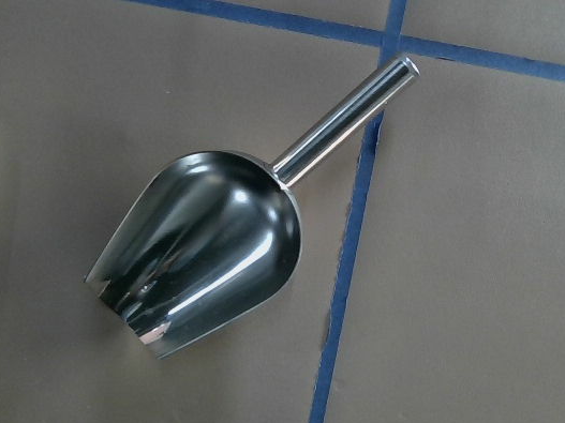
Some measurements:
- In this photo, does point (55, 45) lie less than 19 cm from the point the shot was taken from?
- No.
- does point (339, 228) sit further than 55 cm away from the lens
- No.
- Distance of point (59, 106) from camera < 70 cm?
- Yes.
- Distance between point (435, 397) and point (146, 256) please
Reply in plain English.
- I'd say 21.5 cm.
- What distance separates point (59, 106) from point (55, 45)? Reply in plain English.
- 3.8 cm
